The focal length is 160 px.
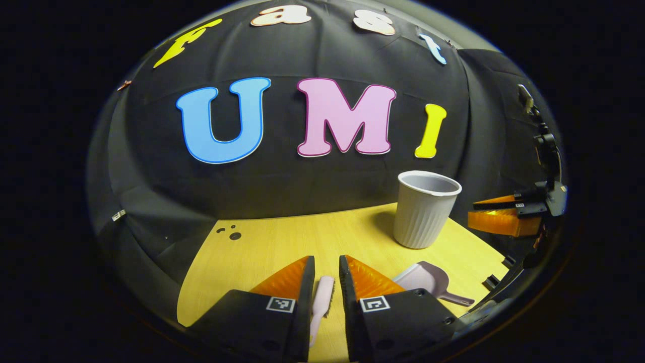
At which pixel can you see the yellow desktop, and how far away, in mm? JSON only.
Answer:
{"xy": [282, 242], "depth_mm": 507}

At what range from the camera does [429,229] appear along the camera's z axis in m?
0.374

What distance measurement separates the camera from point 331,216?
2.158 ft

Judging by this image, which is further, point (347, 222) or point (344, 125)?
point (347, 222)

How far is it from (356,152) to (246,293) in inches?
21.10

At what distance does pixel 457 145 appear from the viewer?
545 millimetres

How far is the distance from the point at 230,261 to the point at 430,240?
634 millimetres

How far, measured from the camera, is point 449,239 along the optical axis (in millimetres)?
438

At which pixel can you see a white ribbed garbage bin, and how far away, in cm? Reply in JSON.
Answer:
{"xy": [426, 209], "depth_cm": 36.1}

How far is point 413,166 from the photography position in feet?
1.933

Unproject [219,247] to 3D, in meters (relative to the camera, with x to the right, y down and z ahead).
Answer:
(-0.364, 0.251, 0.450)

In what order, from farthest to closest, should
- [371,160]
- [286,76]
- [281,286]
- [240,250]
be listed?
[371,160]
[240,250]
[286,76]
[281,286]

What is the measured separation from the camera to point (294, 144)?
0.479 meters

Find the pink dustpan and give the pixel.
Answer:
(428, 280)

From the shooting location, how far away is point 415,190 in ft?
1.233

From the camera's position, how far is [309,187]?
22.70 inches

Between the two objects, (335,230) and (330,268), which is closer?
(330,268)

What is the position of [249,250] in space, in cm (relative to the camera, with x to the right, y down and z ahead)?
(-24.2, 24.8, 45.5)

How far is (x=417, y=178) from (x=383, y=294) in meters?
0.538

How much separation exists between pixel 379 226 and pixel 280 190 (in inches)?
15.70

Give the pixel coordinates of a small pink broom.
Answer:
(322,297)
